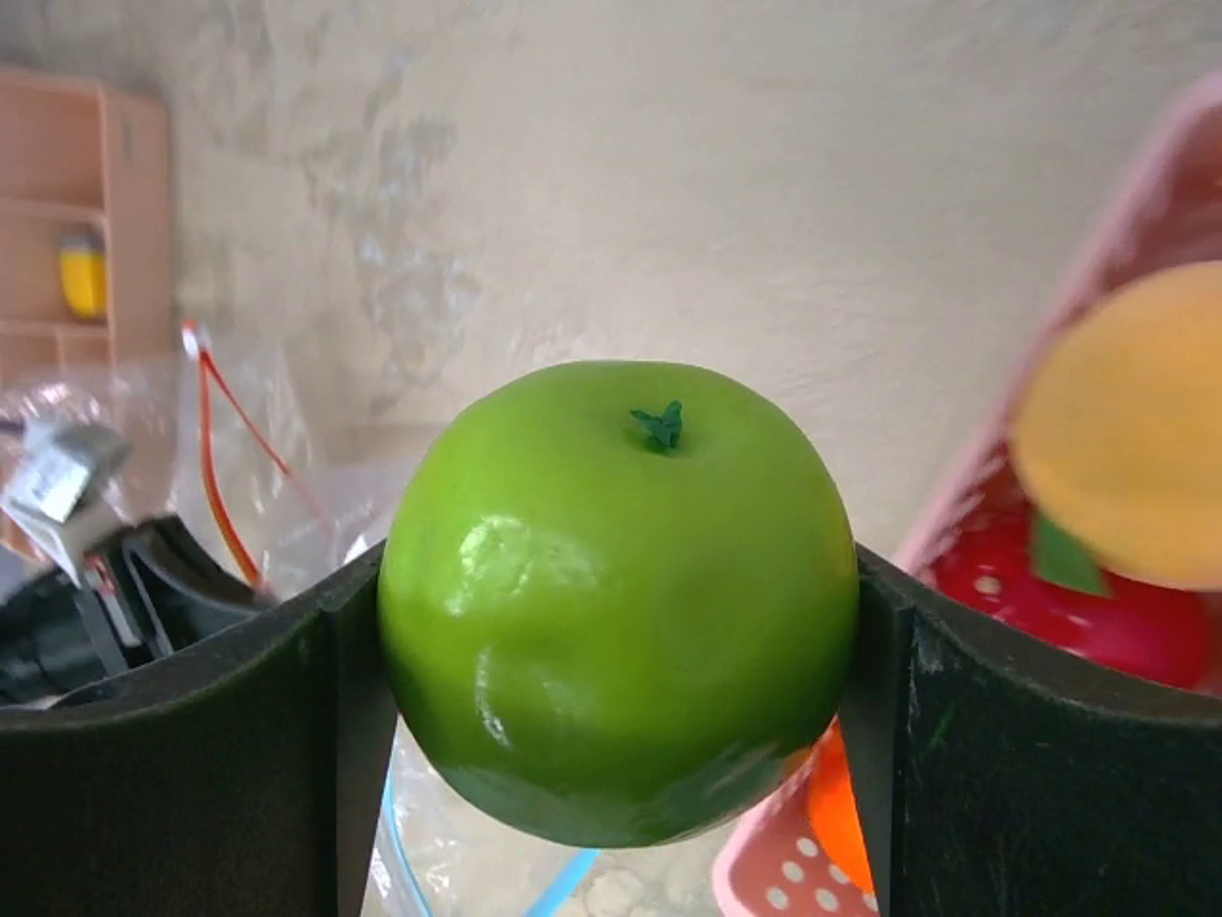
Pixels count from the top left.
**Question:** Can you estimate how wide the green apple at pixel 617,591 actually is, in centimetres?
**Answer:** 7.0 centimetres

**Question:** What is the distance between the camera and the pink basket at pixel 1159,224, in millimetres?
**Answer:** 201 millimetres

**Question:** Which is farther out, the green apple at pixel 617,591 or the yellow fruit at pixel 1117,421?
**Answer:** the yellow fruit

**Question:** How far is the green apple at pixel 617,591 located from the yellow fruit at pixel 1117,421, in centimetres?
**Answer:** 14.1 centimetres

